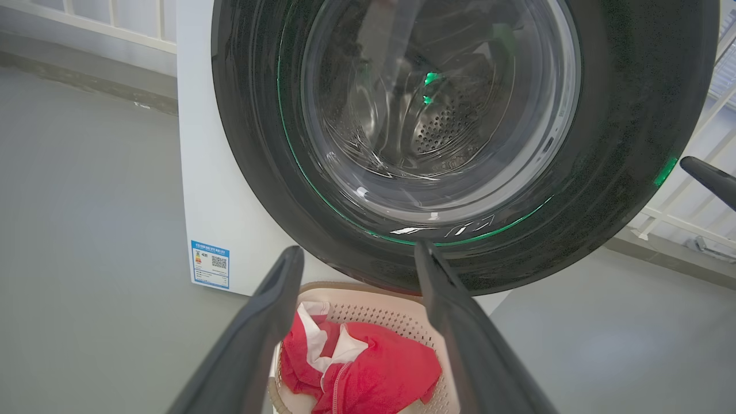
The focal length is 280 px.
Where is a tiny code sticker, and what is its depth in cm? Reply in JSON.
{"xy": [210, 257], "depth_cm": 47.2}
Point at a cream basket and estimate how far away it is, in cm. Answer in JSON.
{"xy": [361, 303], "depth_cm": 48.2}
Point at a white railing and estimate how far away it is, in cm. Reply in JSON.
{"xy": [65, 16], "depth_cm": 81.9}
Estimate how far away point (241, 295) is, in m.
0.53
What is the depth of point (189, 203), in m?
0.41
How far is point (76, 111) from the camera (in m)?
0.81
